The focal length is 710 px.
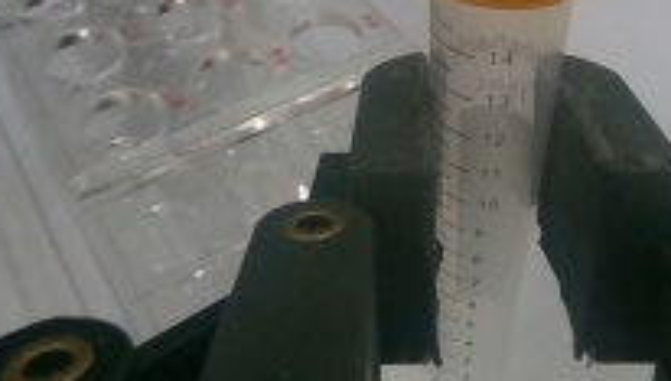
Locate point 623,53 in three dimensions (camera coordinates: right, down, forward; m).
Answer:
(0.110, -0.052, 0.254)

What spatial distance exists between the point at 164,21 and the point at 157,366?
117mm

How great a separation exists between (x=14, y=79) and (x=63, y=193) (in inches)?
2.22

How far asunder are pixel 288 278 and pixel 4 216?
18.4cm

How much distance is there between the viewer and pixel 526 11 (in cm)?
6.4

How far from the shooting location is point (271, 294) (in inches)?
2.52

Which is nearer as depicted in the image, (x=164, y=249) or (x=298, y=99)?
(x=298, y=99)

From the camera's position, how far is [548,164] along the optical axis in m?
0.085

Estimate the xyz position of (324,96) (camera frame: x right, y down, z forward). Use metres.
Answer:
(-0.002, -0.020, 0.150)

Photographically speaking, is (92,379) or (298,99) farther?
(298,99)

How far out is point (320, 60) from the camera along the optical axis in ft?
0.516

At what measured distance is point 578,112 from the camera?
0.078m

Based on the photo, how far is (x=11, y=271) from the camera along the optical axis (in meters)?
0.213

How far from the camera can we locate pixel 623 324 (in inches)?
3.08

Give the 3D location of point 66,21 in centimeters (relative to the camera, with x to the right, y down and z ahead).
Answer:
(-6.2, -4.0, 17.1)

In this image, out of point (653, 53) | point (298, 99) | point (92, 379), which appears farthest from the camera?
point (653, 53)

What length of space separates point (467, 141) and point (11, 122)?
0.680ft

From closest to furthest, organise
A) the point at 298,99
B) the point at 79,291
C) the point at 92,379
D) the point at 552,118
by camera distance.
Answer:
the point at 92,379 → the point at 552,118 → the point at 298,99 → the point at 79,291

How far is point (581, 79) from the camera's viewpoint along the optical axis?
0.279 feet

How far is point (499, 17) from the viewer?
0.065m

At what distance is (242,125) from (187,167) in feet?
0.044

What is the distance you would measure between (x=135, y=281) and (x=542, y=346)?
0.369 feet
